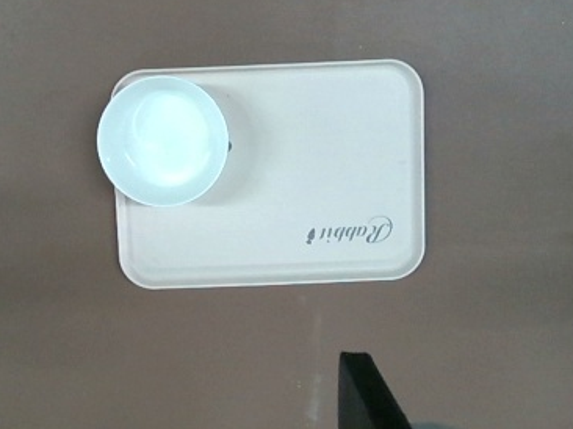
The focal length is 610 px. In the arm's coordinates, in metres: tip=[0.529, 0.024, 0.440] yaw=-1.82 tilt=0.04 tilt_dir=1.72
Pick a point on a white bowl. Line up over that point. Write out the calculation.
White bowl: pixel (162, 129)
Spot straight below the gripper: (204, 157)
Error right in the picture ~ -0.040 m
Error up in the picture ~ 0.028 m
Picture right, in the arm's axes = (cos(yaw), sin(yaw)) = (cos(-1.82), sin(-1.82)) = (-0.247, -0.969)
Picture up, in the arm's axes = (-sin(yaw), cos(yaw)) = (0.969, -0.247)
Move = error right * picture right + error up * picture up = -0.040 * (-0.247, -0.969) + 0.028 * (0.969, -0.247) = (0.037, 0.032) m
Goal = tip + move = (0.529, 0.024) + (0.037, 0.032) = (0.566, 0.056) m
Distance to move = sqrt(0.037**2 + 0.032**2) = 0.049 m
Already lined up (within 0.02 m)? 0.049 >= 0.02, so no
